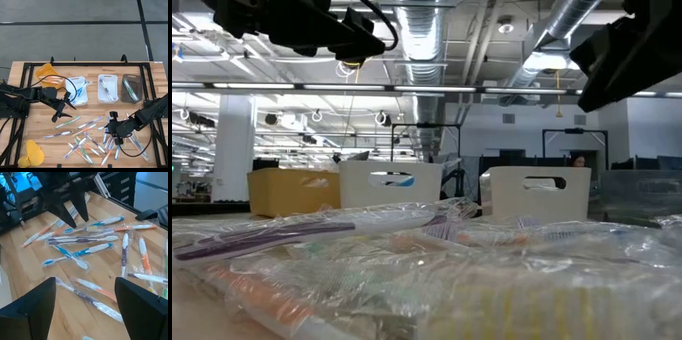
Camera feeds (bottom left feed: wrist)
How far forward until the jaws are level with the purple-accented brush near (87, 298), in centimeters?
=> Around 15.8cm forward.
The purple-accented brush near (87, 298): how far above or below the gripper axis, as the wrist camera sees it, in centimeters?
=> Shift 12.3cm down to line up.
